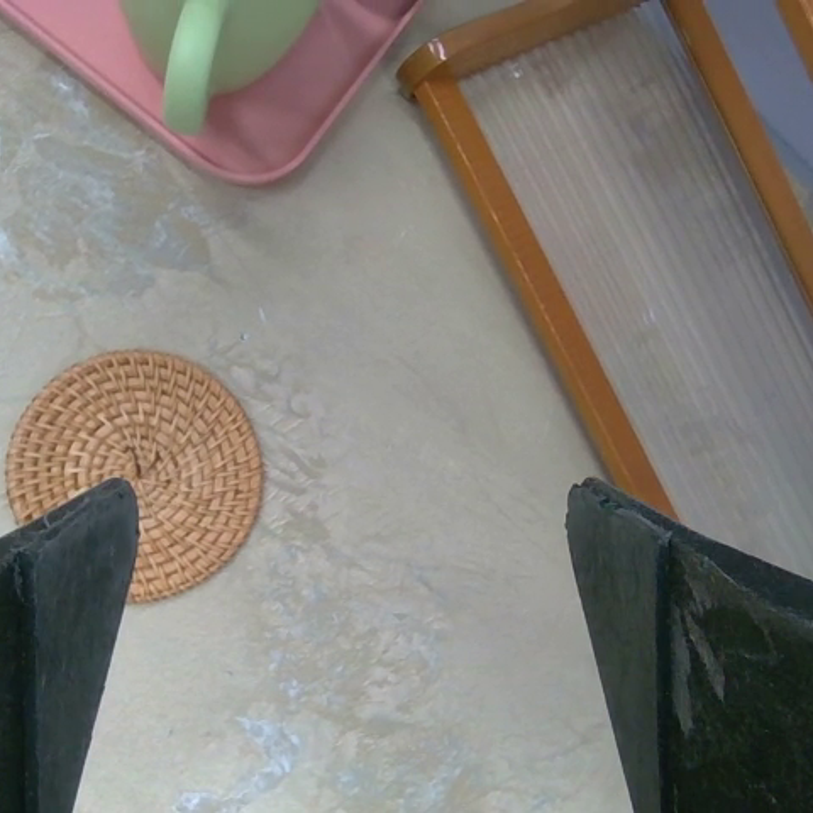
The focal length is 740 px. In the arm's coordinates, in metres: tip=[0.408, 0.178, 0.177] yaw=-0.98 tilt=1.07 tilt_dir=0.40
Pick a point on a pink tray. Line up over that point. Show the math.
Pink tray: at (268, 122)
Spot straight below the gripper: (229, 508)
Gap right in the image ~ 0.012 m
Gap up in the image ~ 0.169 m
Image right, in the arm's axes = (cos(yaw), sin(yaw)) = (cos(-0.98), sin(-0.98)) = (0.557, -0.830)
Image up, in the arm's axes = (-sin(yaw), cos(yaw)) = (0.830, 0.557)
Move = gap right * image right + gap up * image up = 0.012 * (0.557, -0.830) + 0.169 * (0.830, 0.557) = (0.147, 0.084) m
Goal = tip + move = (0.408, 0.178) + (0.147, 0.084) = (0.555, 0.262) m
Distance to move = sqrt(0.147**2 + 0.084**2) = 0.169 m
Lined up already (within 0.02 m)? 0.169 >= 0.02, so no
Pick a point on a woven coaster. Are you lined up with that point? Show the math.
Woven coaster: at (138, 419)
Spot straight below the gripper: (229, 508)
Gap right in the image ~ -0.038 m
Gap up in the image ~ 0.035 m
Image right, in the arm's axes = (cos(yaw), sin(yaw)) = (cos(-0.98), sin(-0.98)) = (0.557, -0.830)
Image up, in the arm's axes = (-sin(yaw), cos(yaw)) = (0.830, 0.557)
Move = gap right * image right + gap up * image up = -0.038 * (0.557, -0.830) + 0.035 * (0.830, 0.557) = (0.008, 0.051) m
Goal = tip + move = (0.408, 0.178) + (0.008, 0.051) = (0.416, 0.229) m
Distance to move = sqrt(0.008**2 + 0.051**2) = 0.052 m
Lined up (within 0.02 m)? 0.052 >= 0.02, so no
